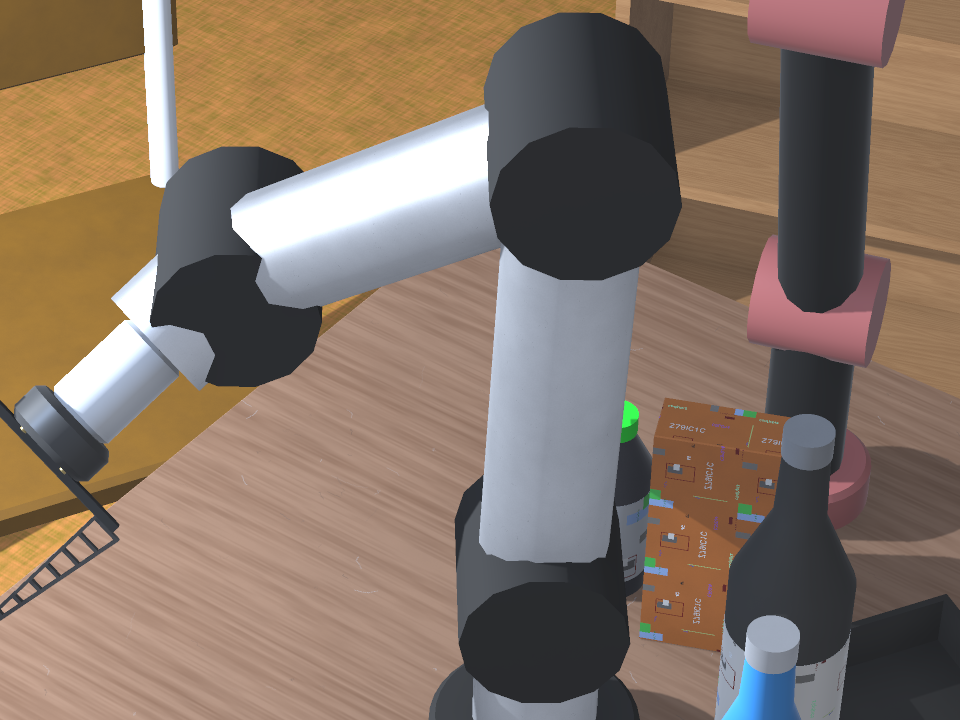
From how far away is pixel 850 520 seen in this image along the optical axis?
217.3 centimetres

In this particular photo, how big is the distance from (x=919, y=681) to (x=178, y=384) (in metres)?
0.989

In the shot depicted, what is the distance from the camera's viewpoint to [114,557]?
2.136 meters

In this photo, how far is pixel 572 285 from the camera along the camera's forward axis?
1.715 m

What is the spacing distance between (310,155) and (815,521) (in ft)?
7.141

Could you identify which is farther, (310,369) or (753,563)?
(310,369)

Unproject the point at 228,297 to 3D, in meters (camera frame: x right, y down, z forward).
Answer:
(-0.149, -0.037, 1.854)

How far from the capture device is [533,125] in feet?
5.392

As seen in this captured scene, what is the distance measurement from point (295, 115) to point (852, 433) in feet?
6.213

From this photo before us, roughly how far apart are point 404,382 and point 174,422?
22.07 inches

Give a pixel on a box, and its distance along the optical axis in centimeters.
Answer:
(703, 514), 200.5 centimeters

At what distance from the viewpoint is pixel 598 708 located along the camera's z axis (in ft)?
6.512

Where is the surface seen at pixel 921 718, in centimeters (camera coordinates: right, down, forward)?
(28.7, 23.3, 202.9)

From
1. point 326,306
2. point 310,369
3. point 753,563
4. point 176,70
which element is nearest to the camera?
point 753,563

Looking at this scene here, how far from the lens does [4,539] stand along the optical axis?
335.8 cm

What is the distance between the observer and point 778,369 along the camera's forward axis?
83.28 inches

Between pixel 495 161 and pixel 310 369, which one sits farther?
pixel 310 369

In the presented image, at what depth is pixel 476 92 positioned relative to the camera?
4.040 metres
